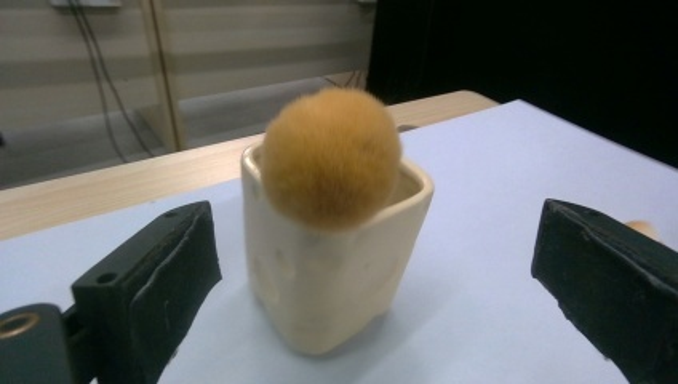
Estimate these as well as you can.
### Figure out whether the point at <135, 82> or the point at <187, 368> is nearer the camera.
point at <187, 368>

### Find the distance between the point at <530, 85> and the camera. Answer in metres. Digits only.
1.091

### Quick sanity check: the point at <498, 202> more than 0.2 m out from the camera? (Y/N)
Y.

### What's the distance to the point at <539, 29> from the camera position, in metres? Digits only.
1.023

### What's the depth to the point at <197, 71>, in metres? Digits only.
1.353

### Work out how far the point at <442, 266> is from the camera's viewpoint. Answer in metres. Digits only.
0.283

